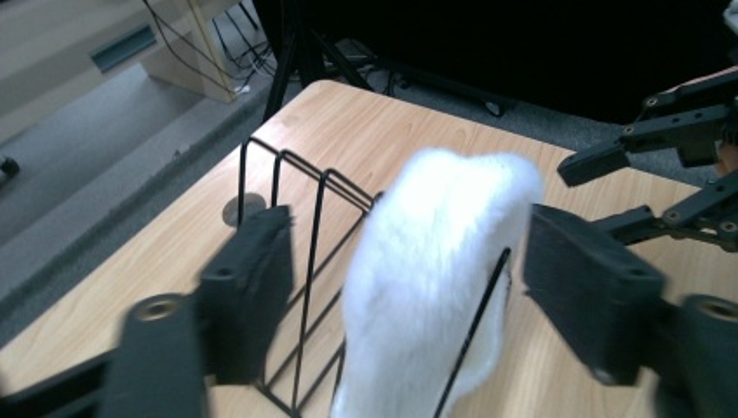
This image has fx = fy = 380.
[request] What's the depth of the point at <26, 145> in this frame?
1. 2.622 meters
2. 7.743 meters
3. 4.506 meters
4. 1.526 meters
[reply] 4. 1.526 meters
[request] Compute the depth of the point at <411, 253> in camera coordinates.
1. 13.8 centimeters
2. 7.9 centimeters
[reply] 1. 13.8 centimeters
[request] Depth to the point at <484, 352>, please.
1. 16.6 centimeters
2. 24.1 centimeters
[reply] 2. 24.1 centimeters
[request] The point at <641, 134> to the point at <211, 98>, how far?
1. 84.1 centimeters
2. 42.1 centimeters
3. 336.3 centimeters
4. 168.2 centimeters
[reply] 4. 168.2 centimeters
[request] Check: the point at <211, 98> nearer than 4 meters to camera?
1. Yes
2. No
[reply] 1. Yes
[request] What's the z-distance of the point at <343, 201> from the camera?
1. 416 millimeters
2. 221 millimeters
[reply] 1. 416 millimeters
